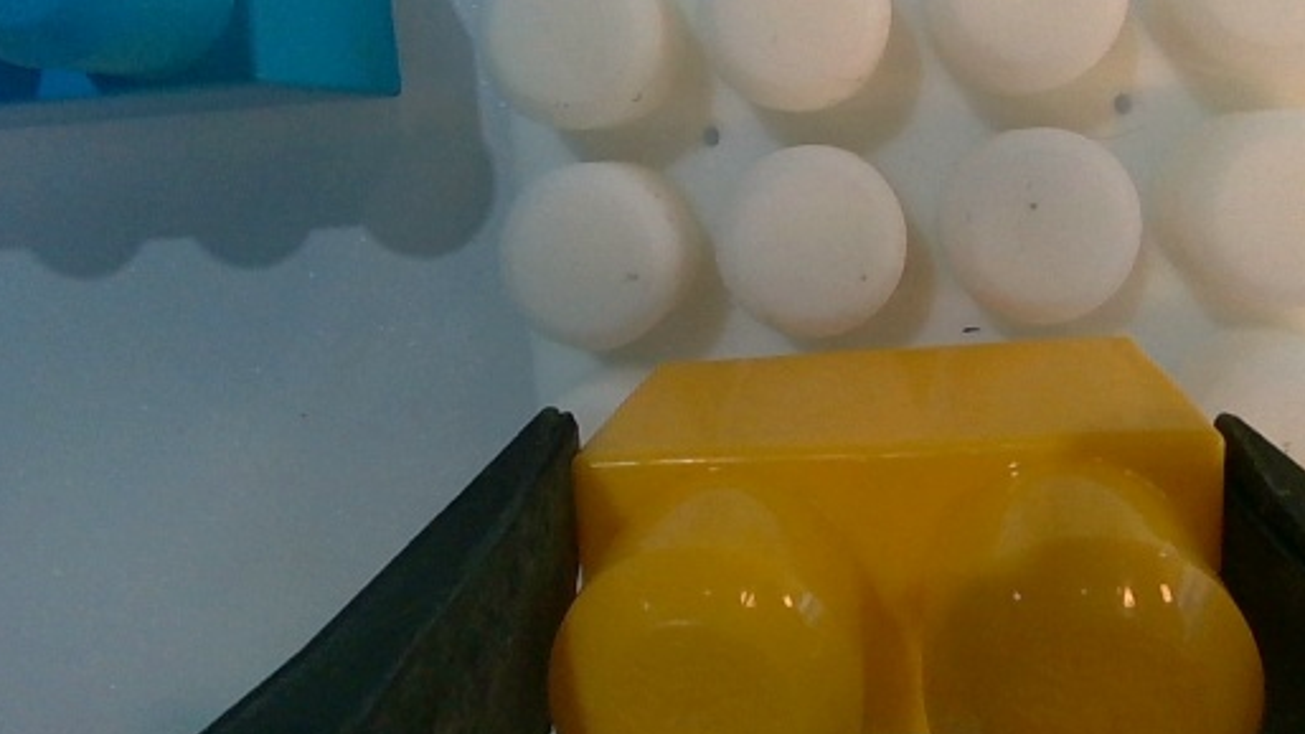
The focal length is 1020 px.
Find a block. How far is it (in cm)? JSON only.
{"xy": [844, 549], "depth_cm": 9.0}
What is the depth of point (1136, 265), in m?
0.137
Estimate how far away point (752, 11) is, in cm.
13.3
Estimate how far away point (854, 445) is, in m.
0.092
